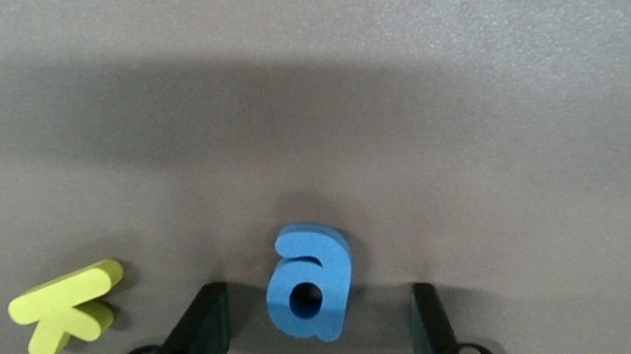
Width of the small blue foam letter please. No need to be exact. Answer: ~2 centimetres
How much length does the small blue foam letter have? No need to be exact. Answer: ~3 centimetres
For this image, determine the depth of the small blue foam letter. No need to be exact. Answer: ~15 centimetres
